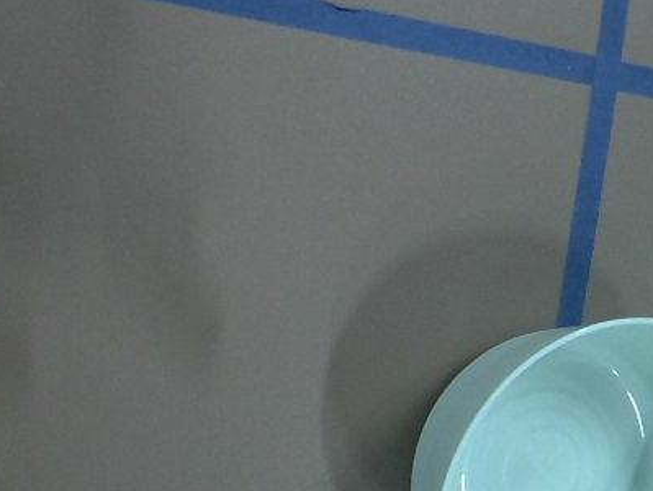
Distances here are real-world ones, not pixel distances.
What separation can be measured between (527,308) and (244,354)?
9.9 cm

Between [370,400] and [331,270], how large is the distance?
0.04 m

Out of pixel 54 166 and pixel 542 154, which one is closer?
pixel 54 166

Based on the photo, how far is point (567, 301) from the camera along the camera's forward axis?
0.27 metres

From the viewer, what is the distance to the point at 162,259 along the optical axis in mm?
229

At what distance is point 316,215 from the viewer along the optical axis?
0.24 metres

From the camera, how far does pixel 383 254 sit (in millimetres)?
248

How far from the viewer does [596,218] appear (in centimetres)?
26.8

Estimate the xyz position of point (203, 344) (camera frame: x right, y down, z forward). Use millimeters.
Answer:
(-38, 31, 234)

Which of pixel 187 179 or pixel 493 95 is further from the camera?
pixel 493 95

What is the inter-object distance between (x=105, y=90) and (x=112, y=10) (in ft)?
0.08

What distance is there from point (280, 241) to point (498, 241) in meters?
0.07

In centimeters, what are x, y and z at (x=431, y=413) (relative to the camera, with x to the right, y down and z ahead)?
(3.5, 5.6, 25.2)

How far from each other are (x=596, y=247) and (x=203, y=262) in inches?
5.38

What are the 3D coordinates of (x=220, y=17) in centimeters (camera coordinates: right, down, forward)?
(-3.2, -6.9, 22.9)

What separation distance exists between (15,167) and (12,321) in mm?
45

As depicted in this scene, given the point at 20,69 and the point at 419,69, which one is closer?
the point at 20,69

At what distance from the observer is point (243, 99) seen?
233mm

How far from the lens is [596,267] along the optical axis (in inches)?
10.61

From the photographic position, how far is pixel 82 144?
0.22 meters

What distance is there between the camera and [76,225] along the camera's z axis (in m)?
0.22
